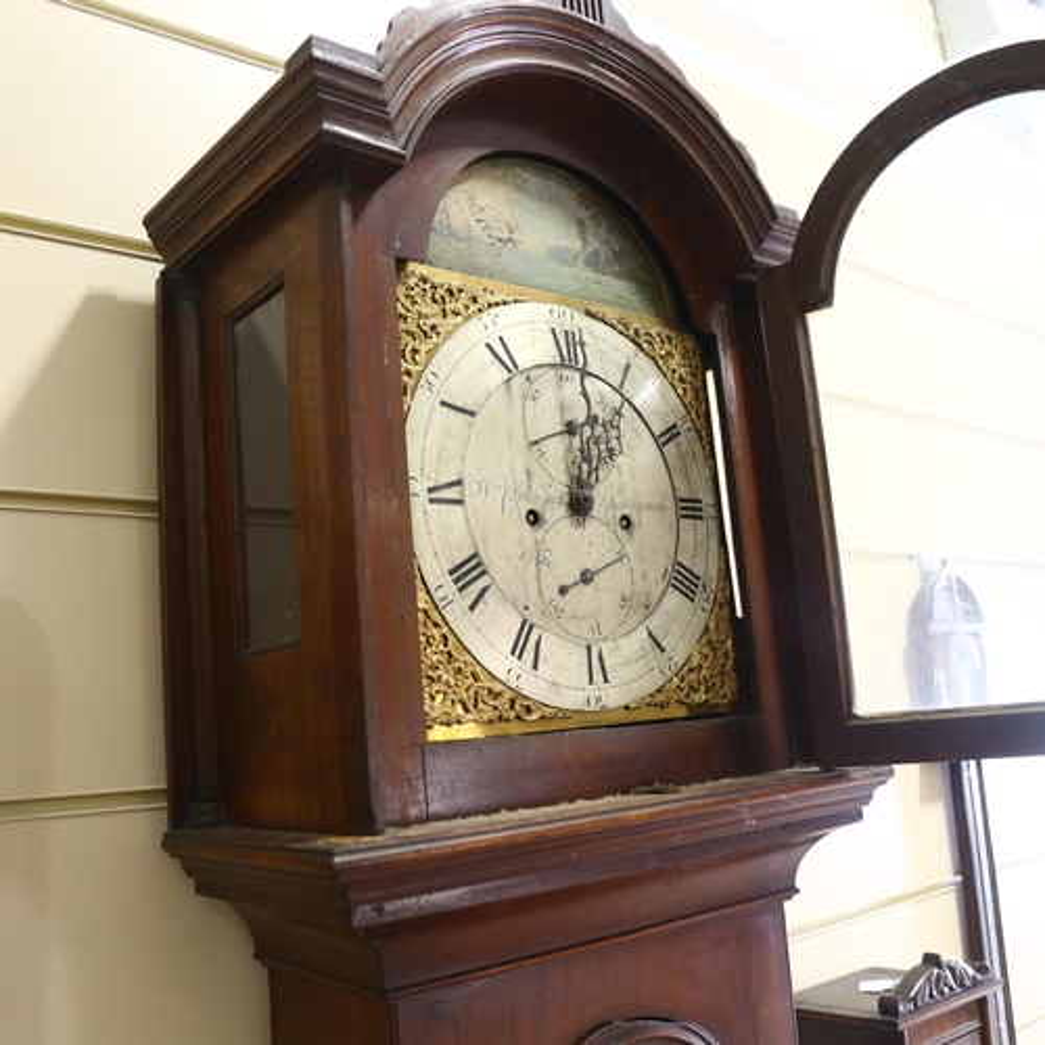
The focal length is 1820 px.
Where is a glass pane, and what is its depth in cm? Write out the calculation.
Position in the image: (266, 479)
Endpoints: (262, 304), (270, 642)
Apparent span = sqrt((270 - 262)^2 + (642 - 304)^2) = 338 px
Real span ≈ 24.8 cm
Depth = focal length * real span / apparent span = 1820 * 24.8 / 338 = 133.5 cm
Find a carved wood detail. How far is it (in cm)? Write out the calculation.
Position in the image: (933, 985)
Endpoints: (878, 1006), (983, 964)
Apparent span = sqrt((983 - 878)^2 + (1006 - 964)^2) = 113 px
Real span ≈ 10.3 cm
Depth = focal length * real span / apparent span = 1820 * 10.3 / 113 = 165.9 cm
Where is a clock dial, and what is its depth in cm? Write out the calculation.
Position in the image: (563, 508)
Endpoints: (500, 308), (621, 705)
Apparent span = sqrt((621 - 500)^2 + (705 - 308)^2) = 415 px
Real span ≈ 31.2 cm
Depth = focal length * real span / apparent span = 1820 * 31.2 / 415 = 136.8 cm
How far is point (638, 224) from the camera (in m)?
1.492
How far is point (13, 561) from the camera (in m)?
1.365
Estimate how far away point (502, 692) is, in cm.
130.6
